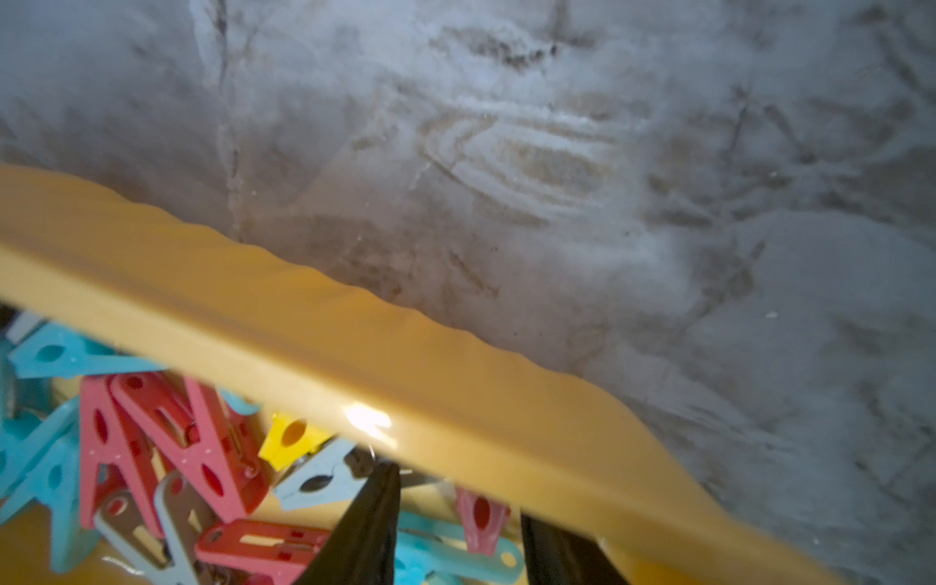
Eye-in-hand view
Q1. If the photo were rotated 180 degrees, would the yellow peg near column 294, row 439 be to the right or left of the red peg near column 115, row 445?
A1. Left

Q2. Which sits closer to the frame's left border: the yellow peg near column 294, row 439 or the red peg near column 115, row 445?
A2. The red peg

